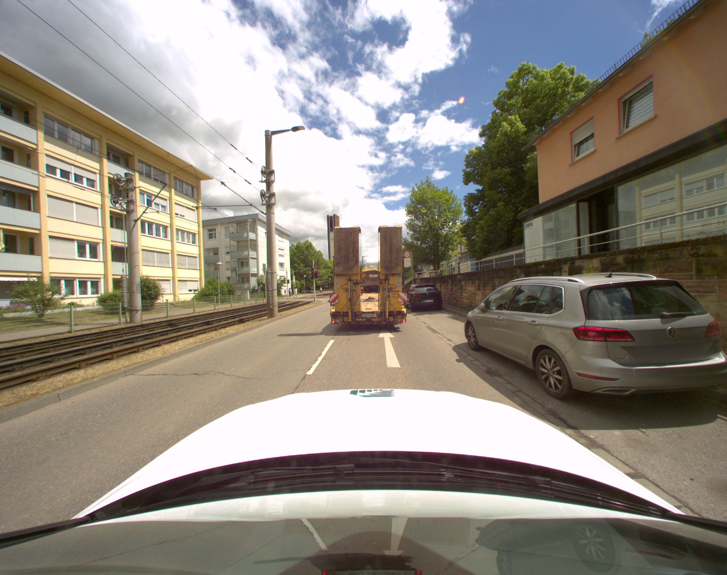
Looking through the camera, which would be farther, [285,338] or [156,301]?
[156,301]

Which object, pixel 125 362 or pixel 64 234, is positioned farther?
pixel 64 234

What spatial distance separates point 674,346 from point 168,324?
16.3m

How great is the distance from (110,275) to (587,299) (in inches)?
1130

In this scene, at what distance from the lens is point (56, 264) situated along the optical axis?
17906 millimetres

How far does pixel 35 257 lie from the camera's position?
16692mm

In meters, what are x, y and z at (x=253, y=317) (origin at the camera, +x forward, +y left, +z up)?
(15.17, 6.42, -1.76)

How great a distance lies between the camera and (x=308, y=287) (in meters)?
74.5

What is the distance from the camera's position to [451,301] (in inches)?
665

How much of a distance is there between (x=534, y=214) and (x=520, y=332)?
1094 centimetres

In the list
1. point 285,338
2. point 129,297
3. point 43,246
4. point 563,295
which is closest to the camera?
point 563,295

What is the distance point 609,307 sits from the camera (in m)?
3.13

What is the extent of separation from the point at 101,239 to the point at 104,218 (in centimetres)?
160

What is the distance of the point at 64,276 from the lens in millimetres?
18327

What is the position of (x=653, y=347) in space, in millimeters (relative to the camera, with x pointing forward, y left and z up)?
(3048, -3192, -682)

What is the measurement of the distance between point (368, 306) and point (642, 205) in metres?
9.06

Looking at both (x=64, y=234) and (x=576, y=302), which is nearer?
(x=576, y=302)

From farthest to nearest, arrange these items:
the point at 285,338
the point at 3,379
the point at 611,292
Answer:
1. the point at 285,338
2. the point at 3,379
3. the point at 611,292

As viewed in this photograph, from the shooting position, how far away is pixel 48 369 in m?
5.59

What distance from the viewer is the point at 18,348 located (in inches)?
338

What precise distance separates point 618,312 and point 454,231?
22412 mm

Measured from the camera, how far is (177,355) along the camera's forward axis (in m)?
6.11

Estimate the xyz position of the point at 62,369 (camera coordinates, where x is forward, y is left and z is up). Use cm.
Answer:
(590, 663, -180)
